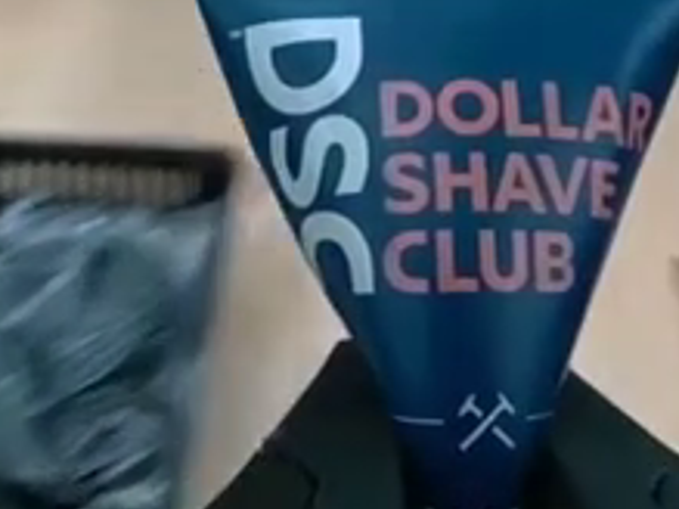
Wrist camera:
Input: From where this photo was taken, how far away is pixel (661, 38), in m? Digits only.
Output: 0.078
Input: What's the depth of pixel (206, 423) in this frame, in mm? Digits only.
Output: 345
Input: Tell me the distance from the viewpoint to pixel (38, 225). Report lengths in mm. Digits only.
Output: 340
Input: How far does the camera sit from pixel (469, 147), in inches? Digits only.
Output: 3.0
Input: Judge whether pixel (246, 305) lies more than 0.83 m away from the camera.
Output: no
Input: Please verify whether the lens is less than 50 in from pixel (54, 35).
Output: yes
